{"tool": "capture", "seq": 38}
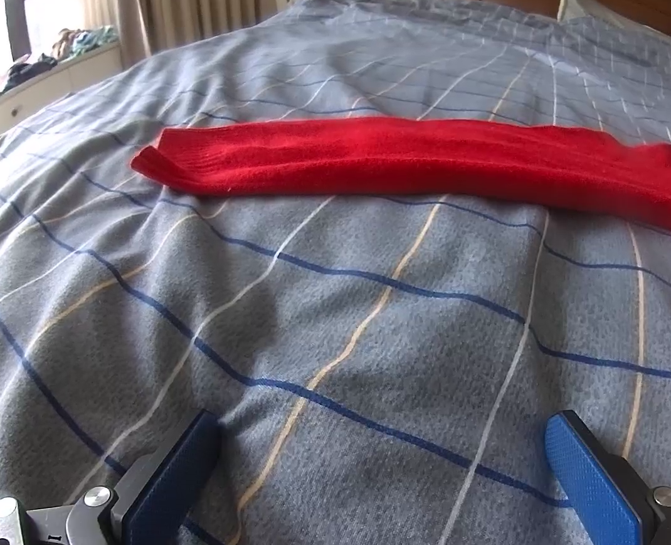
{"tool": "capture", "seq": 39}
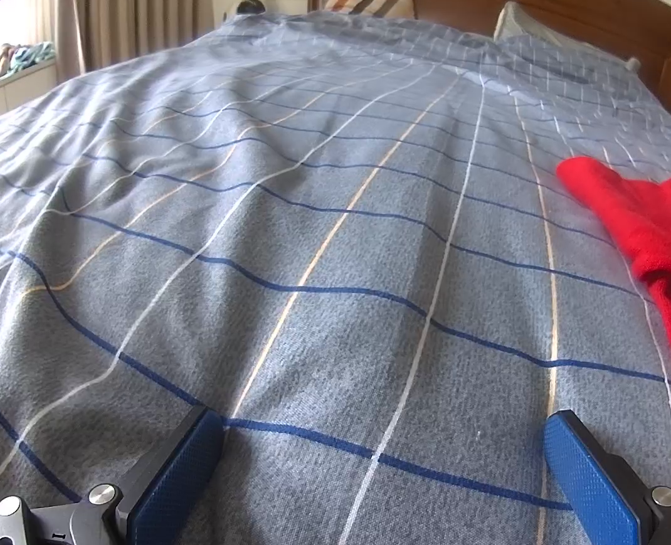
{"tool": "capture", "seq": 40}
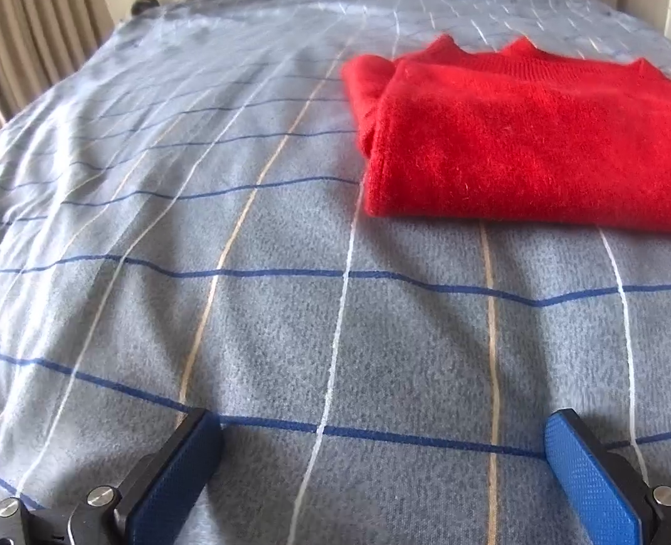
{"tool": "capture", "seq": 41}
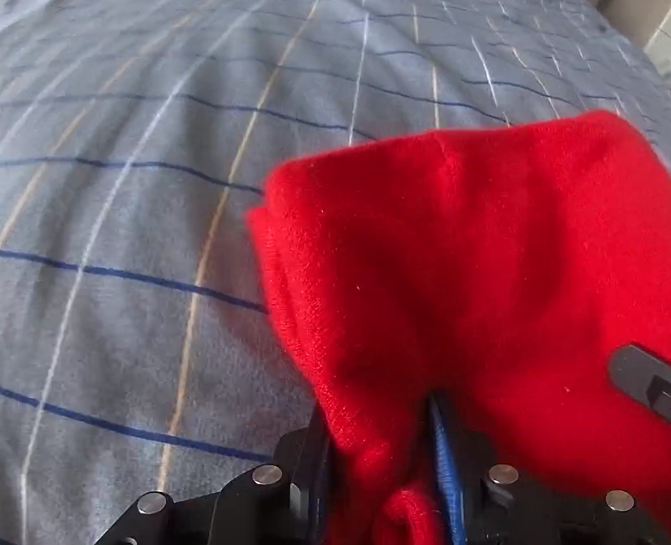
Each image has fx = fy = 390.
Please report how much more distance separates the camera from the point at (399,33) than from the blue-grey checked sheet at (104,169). approx. 4.7 inches
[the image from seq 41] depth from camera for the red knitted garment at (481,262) approx. 5.3 inches
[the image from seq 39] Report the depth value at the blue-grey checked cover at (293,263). approx. 5.6 inches
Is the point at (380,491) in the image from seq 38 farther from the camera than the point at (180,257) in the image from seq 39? no
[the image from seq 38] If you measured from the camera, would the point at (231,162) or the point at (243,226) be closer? the point at (243,226)
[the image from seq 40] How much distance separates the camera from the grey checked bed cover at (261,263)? approx. 5.6 inches
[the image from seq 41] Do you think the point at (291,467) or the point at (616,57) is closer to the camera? the point at (291,467)
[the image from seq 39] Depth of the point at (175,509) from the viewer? approx. 2.7 inches
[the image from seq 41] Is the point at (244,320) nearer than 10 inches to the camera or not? yes
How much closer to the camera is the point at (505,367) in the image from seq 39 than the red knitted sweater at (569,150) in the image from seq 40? 1.0 inches
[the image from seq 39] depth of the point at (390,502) approx. 3.0 inches
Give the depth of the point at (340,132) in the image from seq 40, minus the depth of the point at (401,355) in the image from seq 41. 4.0 inches
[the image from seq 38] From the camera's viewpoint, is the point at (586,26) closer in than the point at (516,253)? no
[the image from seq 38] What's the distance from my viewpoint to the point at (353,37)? approx. 22.2 inches
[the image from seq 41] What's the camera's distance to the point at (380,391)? approx. 4.0 inches
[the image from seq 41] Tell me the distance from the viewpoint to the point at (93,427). approx. 3.9 inches
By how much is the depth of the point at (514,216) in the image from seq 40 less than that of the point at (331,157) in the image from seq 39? 3.9 inches
